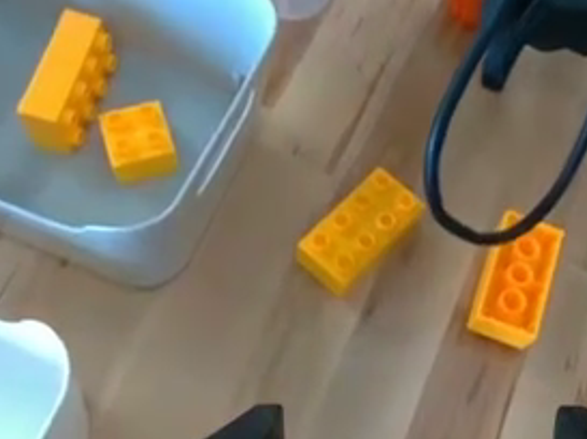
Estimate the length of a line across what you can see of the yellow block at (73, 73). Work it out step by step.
Actual size ≈ 7.0 cm
Edges: (39, 147), (99, 20)
Size in pixels = sqrt((99 - 39)^2 + (147 - 20)^2) = 140 px
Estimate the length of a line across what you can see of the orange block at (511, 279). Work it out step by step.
Actual size ≈ 3.3 cm
Edges: (484, 271), (548, 291)
Size in pixels = sqrt((548 - 484)^2 + (291 - 271)^2) = 67 px
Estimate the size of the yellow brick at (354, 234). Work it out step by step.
Actual size ≈ 6.7 cm
Edges: (314, 275), (404, 186)
Size in pixels = sqrt((404 - 314)^2 + (275 - 186)^2) = 127 px
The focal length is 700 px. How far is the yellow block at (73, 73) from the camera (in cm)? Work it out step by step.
Depth = focal length * actual size / size in pixels = 700 * 7.0 / 140 = 35.0 cm
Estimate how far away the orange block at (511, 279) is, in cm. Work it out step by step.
Depth = focal length * actual size / size in pixels = 700 * 3.3 / 67 = 34.5 cm
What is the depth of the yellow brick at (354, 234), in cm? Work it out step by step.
Depth = focal length * actual size / size in pixels = 700 * 6.7 / 127 = 36.9 cm
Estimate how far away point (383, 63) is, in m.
0.409
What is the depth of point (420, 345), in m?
0.354
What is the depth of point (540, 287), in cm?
35.4
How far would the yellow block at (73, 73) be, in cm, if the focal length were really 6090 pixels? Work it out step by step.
Depth = focal length * actual size / size in pixels = 6090 * 7.0 / 140 = 304.5 cm
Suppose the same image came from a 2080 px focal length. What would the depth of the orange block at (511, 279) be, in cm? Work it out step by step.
Depth = focal length * actual size / size in pixels = 2080 * 3.3 / 67 = 102.4 cm
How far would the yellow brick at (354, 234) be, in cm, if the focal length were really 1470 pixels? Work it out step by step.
Depth = focal length * actual size / size in pixels = 1470 * 6.7 / 127 = 77.6 cm
